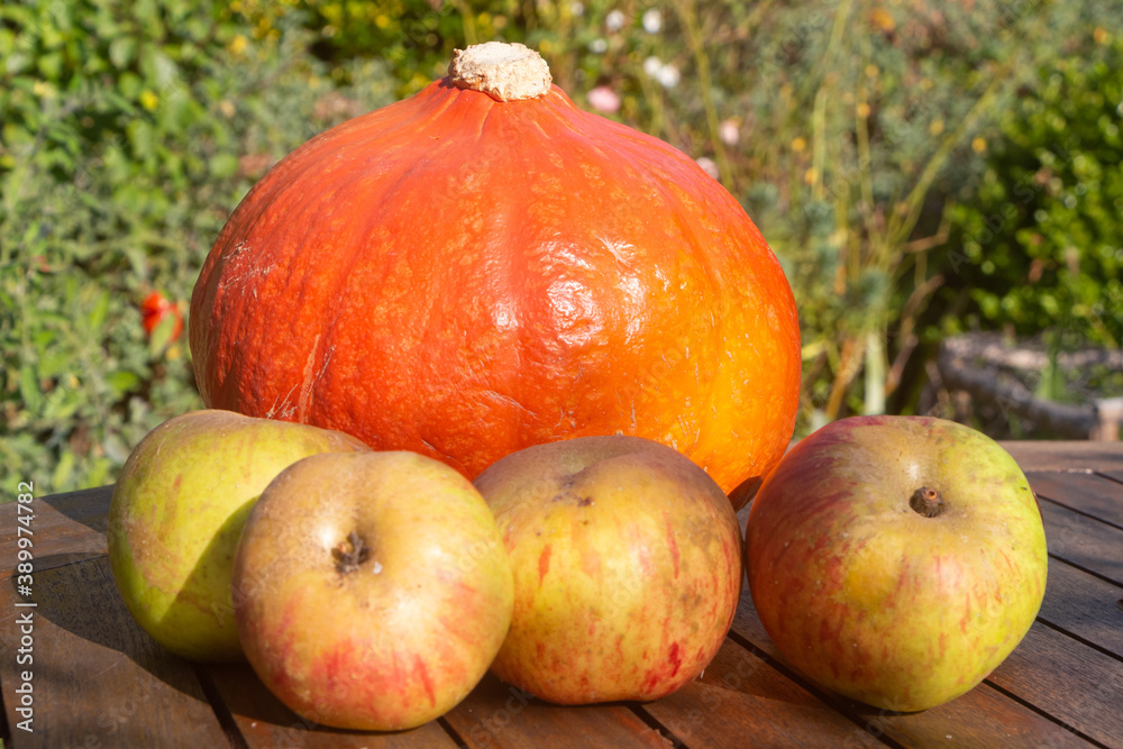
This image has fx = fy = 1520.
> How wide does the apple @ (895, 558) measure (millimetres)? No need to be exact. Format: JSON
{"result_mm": 81}
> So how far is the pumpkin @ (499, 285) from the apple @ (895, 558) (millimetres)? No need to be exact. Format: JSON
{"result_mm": 141}
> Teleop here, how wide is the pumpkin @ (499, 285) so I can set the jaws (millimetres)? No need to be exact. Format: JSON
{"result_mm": 181}
